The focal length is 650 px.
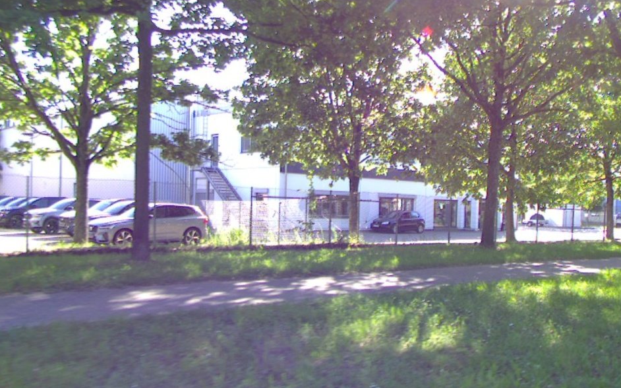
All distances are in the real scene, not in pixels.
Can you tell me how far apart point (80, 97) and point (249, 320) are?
1028cm

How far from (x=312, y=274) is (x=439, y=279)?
7.91 ft

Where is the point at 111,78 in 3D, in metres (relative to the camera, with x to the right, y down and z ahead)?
(-4.81, -2.68, 15.78)

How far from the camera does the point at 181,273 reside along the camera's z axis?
11.1 m

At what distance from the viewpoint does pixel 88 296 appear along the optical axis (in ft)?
29.2

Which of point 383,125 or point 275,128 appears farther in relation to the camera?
point 275,128

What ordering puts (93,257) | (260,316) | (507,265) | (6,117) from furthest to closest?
(6,117)
(507,265)
(93,257)
(260,316)

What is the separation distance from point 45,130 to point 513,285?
12022 millimetres

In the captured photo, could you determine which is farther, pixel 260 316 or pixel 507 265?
pixel 507 265

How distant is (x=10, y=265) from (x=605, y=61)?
41.7 feet

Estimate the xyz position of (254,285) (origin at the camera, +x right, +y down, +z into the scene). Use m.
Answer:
(-0.91, 1.44, 10.65)

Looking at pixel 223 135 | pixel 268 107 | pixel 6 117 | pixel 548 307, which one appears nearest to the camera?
pixel 548 307

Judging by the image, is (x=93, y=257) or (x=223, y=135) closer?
(x=93, y=257)

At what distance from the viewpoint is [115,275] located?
10441mm

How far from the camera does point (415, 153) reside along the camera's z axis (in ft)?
69.9

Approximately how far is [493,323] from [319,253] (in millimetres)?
9233

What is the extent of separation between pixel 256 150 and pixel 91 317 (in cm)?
1534

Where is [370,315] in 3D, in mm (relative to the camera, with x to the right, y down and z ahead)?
(737, 1445, 8038)

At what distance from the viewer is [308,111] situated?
19333mm

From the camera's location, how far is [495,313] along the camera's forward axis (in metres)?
8.68

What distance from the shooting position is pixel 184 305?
850 cm

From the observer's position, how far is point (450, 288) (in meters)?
10.4

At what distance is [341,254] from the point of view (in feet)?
55.8
